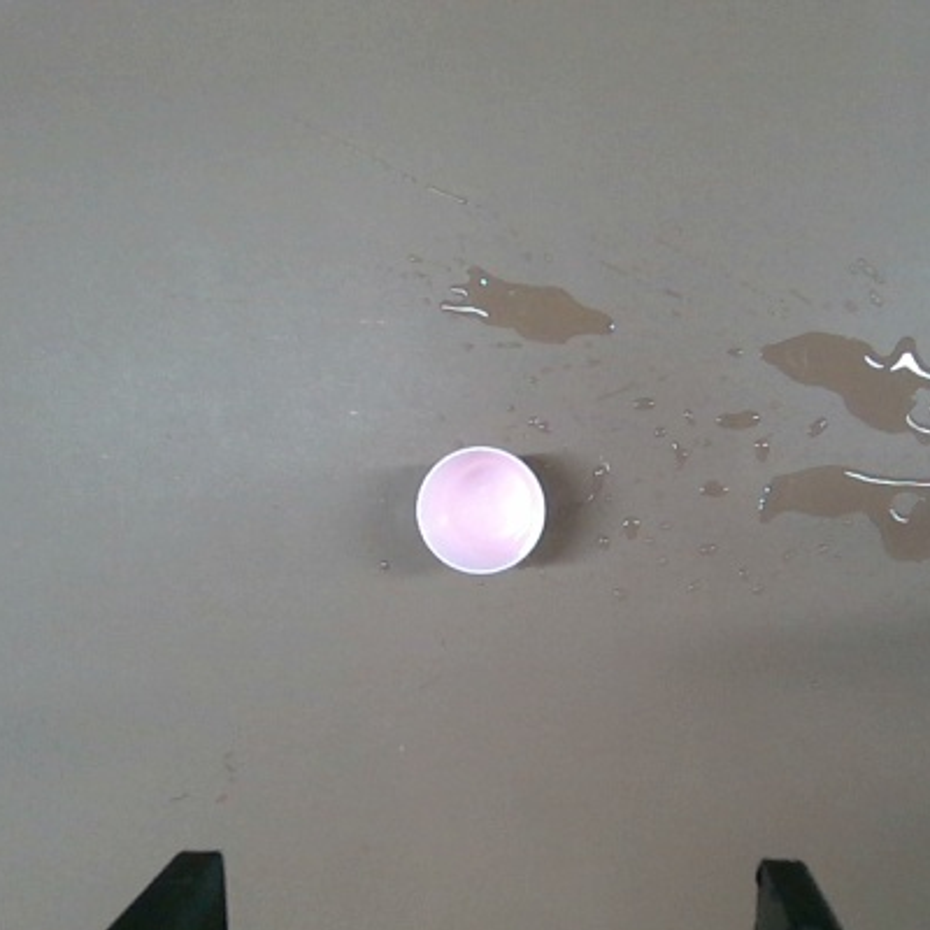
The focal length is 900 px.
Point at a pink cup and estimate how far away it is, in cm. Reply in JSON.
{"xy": [480, 510], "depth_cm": 58.3}
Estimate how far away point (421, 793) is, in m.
0.65
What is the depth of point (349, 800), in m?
0.66
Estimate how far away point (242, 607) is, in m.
0.64
